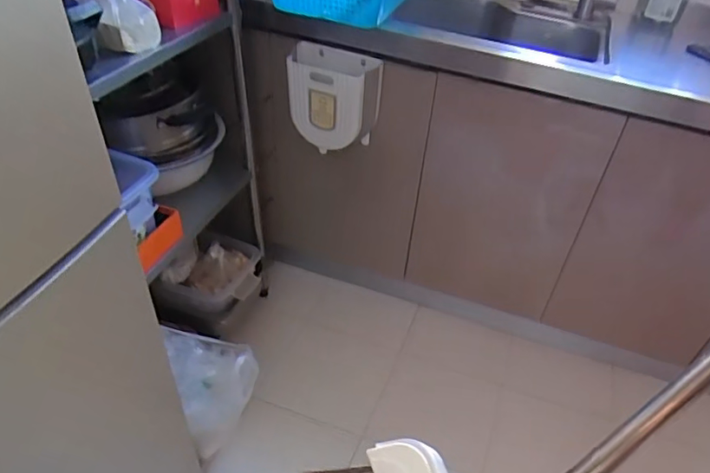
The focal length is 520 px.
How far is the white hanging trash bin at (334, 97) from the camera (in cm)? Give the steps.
Edge pixels: (324, 45), (324, 154)
True size ≈ 23.6 cm
Apparent size = 154 - 45 = 109 px
Distance = focal length · true size / apparent size = 520 · 23.6 / 109 = 112.6 cm
